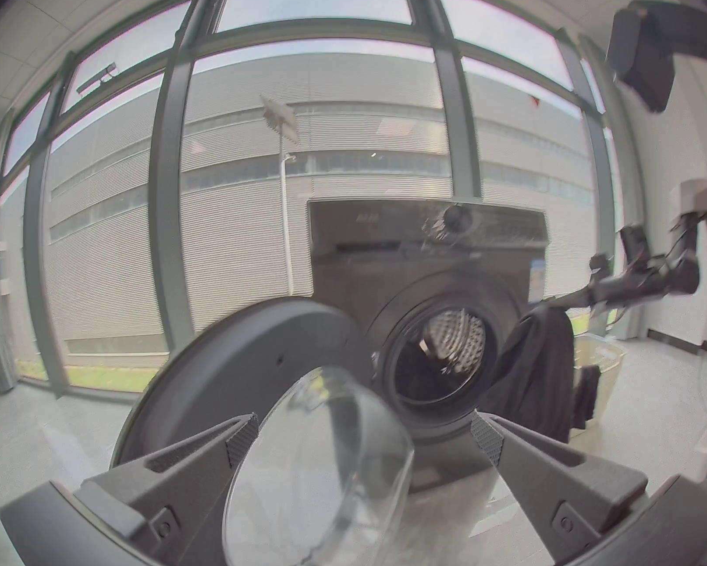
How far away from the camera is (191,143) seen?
93.3 cm

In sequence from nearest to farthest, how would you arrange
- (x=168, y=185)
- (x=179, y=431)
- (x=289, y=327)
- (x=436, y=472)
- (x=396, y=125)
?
(x=179, y=431)
(x=289, y=327)
(x=436, y=472)
(x=168, y=185)
(x=396, y=125)

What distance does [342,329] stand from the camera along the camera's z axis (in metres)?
0.30

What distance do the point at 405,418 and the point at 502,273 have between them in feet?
1.37

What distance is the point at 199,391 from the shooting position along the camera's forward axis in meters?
0.12

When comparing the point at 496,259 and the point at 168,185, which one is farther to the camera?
the point at 168,185

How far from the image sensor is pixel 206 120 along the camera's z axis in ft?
3.05

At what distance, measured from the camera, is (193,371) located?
0.412ft

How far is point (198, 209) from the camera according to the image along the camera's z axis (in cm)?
97.5

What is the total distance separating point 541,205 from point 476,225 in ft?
4.04

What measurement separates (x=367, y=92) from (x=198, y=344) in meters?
1.37

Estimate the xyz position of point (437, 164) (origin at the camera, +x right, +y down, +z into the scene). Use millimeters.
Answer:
(431, -621, 1077)

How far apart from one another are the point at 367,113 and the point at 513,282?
106.3 cm

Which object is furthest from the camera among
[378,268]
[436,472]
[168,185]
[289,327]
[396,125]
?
[396,125]

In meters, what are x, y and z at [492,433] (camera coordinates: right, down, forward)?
(0.054, 0.057, 0.067)

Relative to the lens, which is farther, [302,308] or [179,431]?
[302,308]

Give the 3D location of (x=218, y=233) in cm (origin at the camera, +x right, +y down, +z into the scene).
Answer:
(-64.9, -24.7, 100.5)

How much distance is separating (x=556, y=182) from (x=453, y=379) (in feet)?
5.07

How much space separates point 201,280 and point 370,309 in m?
0.97

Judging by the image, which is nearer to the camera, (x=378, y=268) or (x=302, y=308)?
(x=302, y=308)

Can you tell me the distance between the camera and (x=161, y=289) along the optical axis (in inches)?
34.18

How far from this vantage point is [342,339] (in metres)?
0.30

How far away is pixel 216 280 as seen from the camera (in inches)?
40.03
